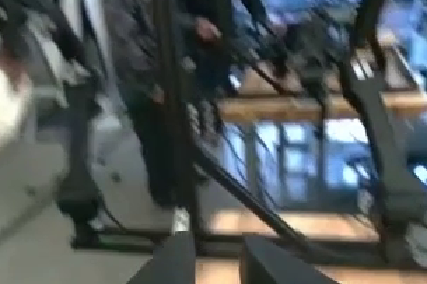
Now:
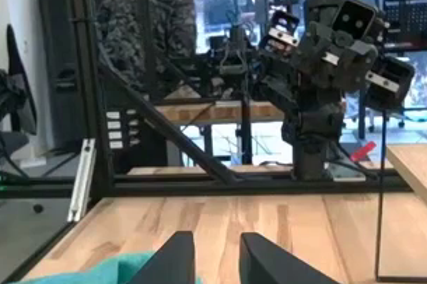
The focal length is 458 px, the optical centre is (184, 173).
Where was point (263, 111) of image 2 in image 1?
[341, 112]
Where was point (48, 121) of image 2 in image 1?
[115, 80]
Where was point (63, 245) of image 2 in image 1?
out of view
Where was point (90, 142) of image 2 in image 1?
[183, 213]
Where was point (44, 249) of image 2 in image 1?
out of view
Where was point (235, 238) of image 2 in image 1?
out of view
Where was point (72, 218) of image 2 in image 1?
out of view
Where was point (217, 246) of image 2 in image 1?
out of view
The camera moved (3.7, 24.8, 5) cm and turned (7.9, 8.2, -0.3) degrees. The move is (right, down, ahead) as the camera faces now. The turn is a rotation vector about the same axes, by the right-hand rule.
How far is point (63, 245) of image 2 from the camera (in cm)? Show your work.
Match in image 1: out of view, so can't triangulate
Depth by eye ≈ 63.5 cm
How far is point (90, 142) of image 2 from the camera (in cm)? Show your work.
Match in image 1: (183, 213)
Lens distortion: small
Without the rotation = (183, 213) rotated by (-7.9, -8.2, 0.3) degrees = (116, 279)
Parallax in y = 279 - 142 = 137 px
Pixels from centre = 279 - 173 = 106 px
Depth = (focal length · move down - pixels from centre · move ahead) / parallax = (458 · 24.8 - 106 · 5) / 137 = (11358.4 - 530) / 137 = 10828.4 / 137 = 79.0 cm
